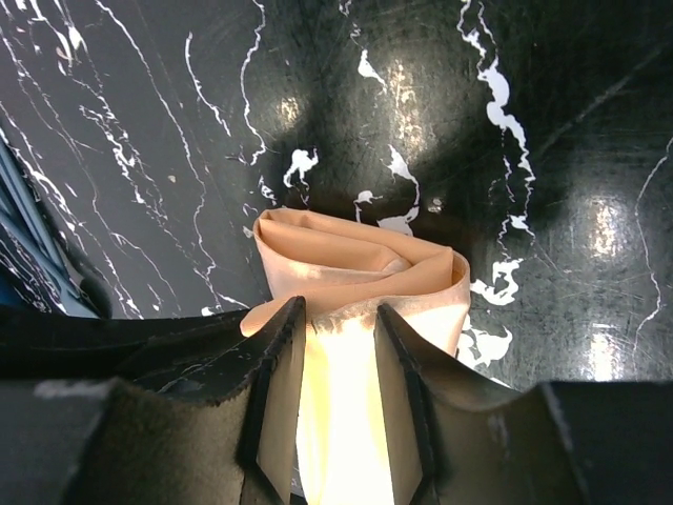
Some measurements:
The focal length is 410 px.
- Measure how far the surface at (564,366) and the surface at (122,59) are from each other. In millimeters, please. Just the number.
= 227
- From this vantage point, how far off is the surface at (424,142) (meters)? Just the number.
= 0.138
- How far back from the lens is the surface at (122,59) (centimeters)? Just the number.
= 18.1
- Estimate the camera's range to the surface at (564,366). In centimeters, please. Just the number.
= 16.1
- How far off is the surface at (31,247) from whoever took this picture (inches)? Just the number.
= 12.4
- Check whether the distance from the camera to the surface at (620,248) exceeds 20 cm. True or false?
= False.
